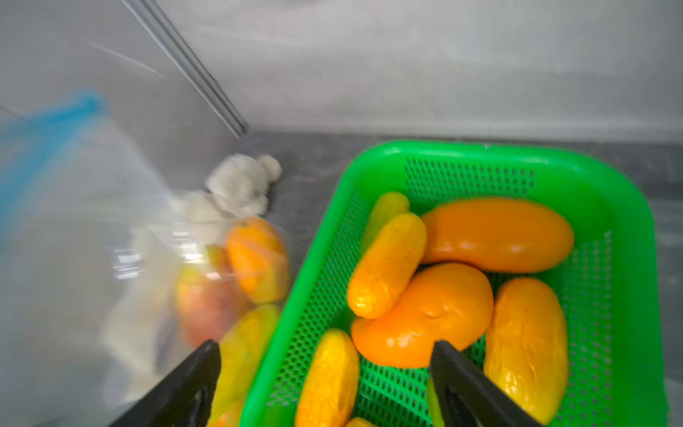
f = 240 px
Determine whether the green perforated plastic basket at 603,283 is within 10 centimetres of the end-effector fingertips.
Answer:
no
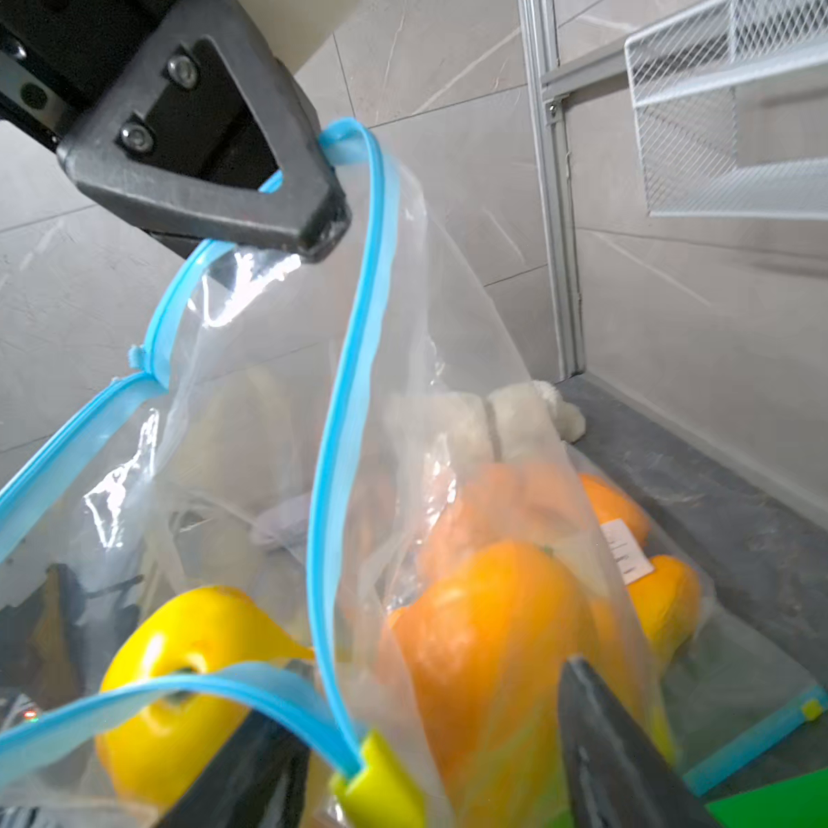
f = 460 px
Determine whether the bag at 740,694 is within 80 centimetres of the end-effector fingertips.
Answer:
yes
